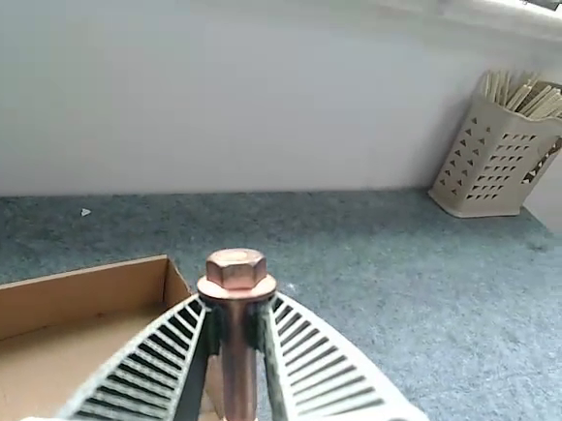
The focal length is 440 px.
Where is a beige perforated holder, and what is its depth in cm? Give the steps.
Position in the image: (502, 146)
Opposite edges: (472, 216), (521, 115)
Size in pixels = √((521 − 472)² + (216 − 115)²) = 112 px
Physical size ≈ 15.7 cm
Distance = focal length × physical size ÷ size in pixels = 440 × 15.7 ÷ 112 = 61.7 cm
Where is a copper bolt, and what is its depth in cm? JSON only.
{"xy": [237, 281], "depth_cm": 12.0}
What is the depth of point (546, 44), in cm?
57.9
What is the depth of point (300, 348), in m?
0.101
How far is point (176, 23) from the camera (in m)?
0.404
